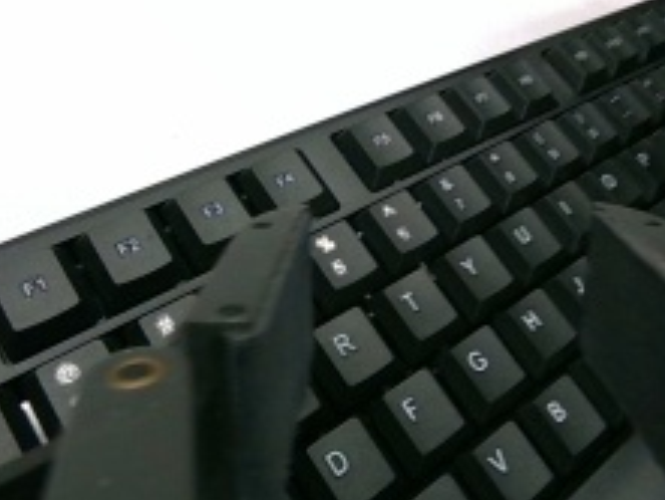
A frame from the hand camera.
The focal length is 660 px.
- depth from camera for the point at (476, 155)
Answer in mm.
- 172 millimeters
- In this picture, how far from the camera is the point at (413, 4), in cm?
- 23.5 centimeters
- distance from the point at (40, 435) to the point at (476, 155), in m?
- 0.118 meters
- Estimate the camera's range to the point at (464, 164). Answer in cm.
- 17.1 centimeters
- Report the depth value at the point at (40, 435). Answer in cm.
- 12.2 centimeters
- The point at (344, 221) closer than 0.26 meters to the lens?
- yes
